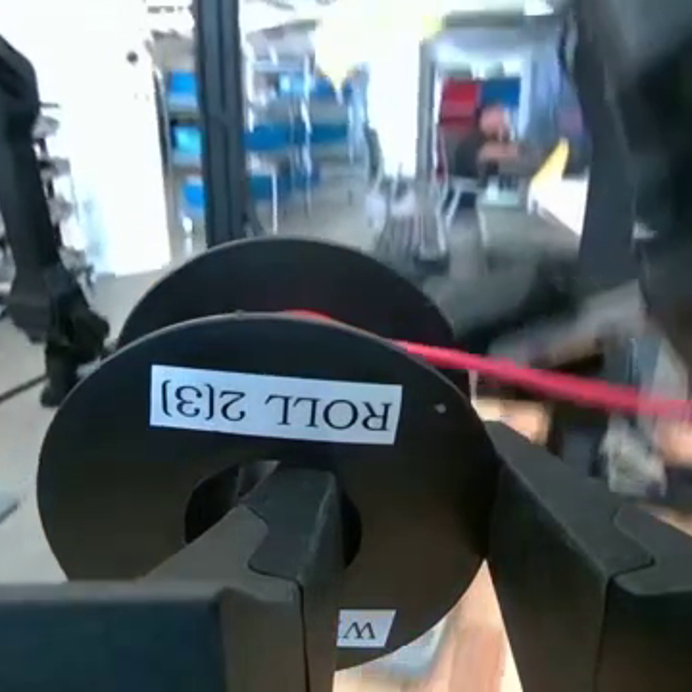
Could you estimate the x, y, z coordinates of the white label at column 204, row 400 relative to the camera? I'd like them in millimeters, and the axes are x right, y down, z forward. -21, 8, 85
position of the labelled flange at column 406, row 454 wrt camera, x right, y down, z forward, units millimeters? 7, 15, 88
